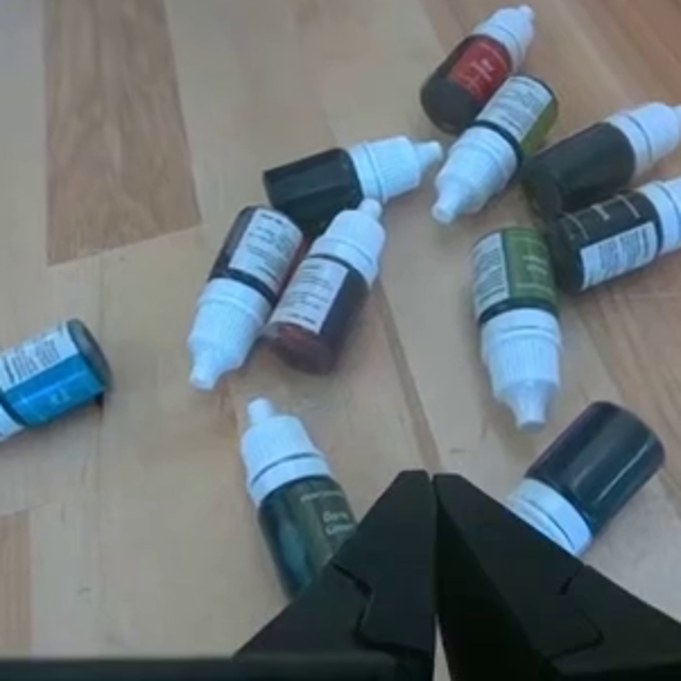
gripper opening for the dark vial at (315, 315) (centimeters): 1.8
viewer distance to the dark vial at (315, 315) (centimeters): 17.0
